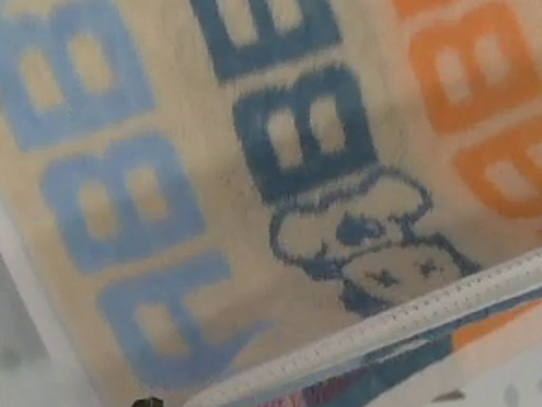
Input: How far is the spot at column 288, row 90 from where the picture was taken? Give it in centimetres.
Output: 22.8 cm
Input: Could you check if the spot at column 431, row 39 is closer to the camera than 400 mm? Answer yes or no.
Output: Yes
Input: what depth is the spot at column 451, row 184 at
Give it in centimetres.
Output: 24.4 cm
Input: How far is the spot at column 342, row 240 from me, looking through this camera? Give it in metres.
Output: 0.233 m
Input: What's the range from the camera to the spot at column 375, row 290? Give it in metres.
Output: 0.229 m
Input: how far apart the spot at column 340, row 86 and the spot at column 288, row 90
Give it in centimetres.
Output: 1.7 cm
